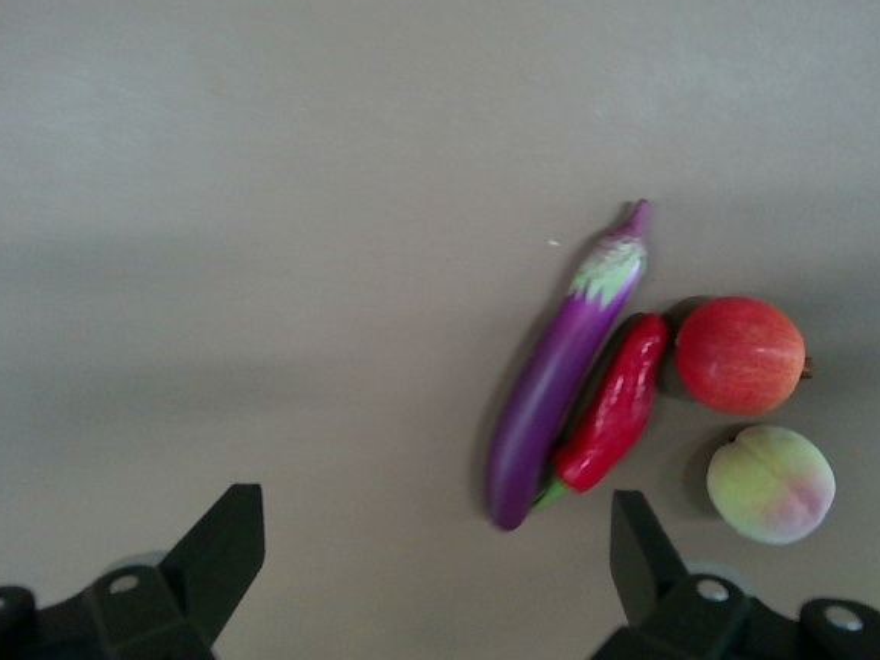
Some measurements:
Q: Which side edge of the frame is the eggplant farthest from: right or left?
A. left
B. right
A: A. left
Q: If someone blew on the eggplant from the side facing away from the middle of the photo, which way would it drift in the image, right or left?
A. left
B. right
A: A. left
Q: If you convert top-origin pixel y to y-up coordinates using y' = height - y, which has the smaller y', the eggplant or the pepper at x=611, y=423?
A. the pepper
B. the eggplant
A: A. the pepper
